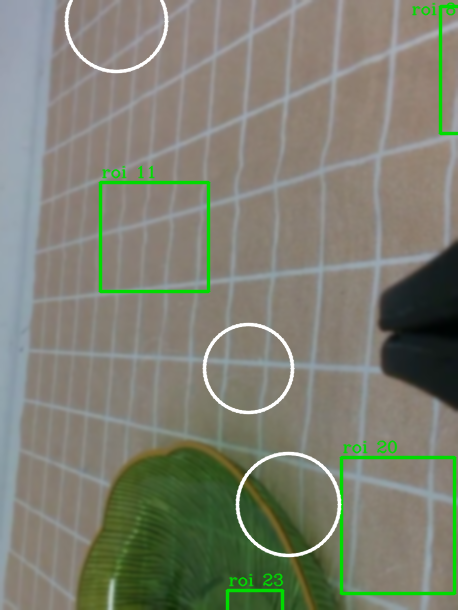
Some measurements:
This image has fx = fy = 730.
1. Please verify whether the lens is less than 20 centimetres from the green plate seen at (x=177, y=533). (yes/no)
No.
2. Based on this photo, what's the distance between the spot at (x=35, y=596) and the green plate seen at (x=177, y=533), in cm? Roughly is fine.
27
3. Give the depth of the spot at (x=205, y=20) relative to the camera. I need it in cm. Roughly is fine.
45
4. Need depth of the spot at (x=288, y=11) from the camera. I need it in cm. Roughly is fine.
38
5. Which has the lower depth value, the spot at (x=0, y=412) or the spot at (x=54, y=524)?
spot at (x=54, y=524)
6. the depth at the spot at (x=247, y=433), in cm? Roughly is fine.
37
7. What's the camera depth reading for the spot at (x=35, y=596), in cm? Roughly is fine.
59
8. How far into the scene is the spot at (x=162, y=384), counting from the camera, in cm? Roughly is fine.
45
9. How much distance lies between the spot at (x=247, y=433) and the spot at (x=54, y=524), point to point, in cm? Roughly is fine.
28
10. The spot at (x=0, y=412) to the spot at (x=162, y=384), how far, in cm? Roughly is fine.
29
